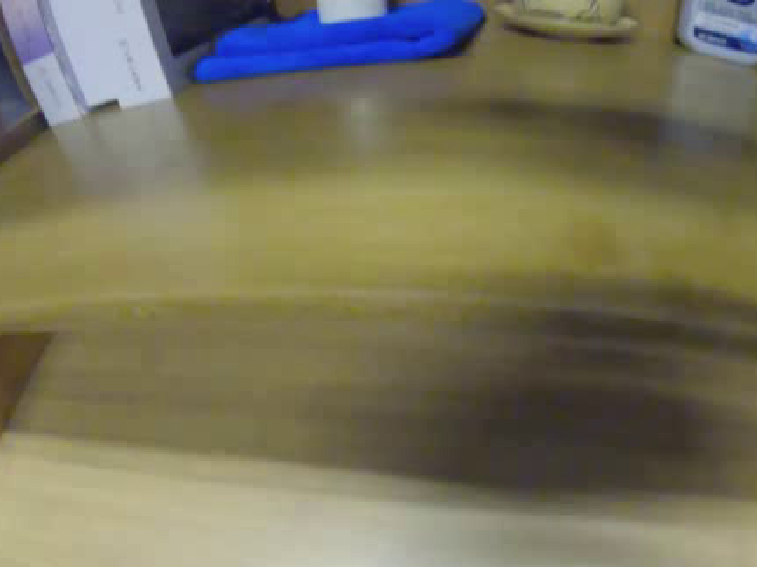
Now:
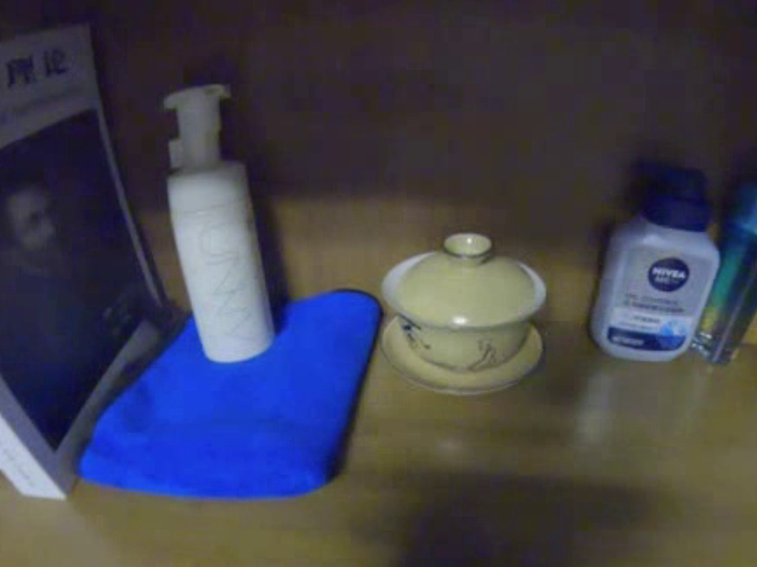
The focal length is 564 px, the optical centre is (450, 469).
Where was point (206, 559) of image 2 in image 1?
[327, 95]
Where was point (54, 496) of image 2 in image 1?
[161, 97]
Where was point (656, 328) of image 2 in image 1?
[735, 32]
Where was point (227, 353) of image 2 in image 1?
[346, 14]
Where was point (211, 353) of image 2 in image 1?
[329, 17]
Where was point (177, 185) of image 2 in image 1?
out of view
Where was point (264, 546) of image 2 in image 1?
[390, 85]
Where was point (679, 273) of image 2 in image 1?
out of view
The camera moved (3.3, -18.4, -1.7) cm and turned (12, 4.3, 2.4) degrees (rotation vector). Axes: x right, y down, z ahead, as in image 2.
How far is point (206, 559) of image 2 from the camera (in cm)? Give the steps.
Match in image 1: (327, 95)
Lens distortion: too large to triangulate
Estimated depth ~ 22.9 cm
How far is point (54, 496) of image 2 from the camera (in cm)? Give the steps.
Match in image 1: (161, 97)
Lens distortion: too large to triangulate
Estimated depth ~ 24.7 cm
